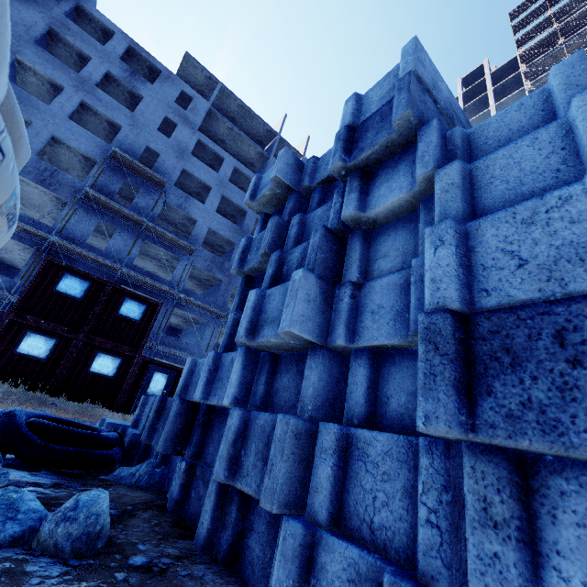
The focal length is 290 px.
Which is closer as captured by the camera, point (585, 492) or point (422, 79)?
point (585, 492)

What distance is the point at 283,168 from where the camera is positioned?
263 cm

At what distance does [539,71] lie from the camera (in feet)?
122

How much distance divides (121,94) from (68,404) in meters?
28.1

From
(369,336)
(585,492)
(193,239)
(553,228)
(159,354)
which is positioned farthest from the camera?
(193,239)

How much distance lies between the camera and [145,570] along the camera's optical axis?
4.18ft

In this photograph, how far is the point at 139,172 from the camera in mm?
22766

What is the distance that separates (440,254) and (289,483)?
44.6 inches

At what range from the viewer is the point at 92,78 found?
74.6 feet

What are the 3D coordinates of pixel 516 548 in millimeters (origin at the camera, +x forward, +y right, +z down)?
(699, 532, 608)

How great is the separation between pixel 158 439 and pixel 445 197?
2598mm

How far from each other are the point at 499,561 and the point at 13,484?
2556 millimetres

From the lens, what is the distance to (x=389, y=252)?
162 cm

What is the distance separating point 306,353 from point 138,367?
45.4 feet

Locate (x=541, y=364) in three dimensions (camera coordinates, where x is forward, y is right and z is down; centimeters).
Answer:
(75, 64, 18)

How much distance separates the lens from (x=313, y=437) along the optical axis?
1.41m

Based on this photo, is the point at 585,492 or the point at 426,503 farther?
the point at 426,503

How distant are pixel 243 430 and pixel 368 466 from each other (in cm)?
79

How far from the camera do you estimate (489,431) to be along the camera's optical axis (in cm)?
78

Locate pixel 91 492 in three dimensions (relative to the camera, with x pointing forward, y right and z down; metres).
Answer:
(1.39, -0.96, 0.95)

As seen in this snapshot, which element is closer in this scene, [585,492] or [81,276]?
[585,492]

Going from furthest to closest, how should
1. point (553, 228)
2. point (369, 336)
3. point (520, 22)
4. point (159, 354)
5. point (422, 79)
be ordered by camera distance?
point (520, 22) → point (159, 354) → point (422, 79) → point (369, 336) → point (553, 228)

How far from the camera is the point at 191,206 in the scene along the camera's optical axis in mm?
25641
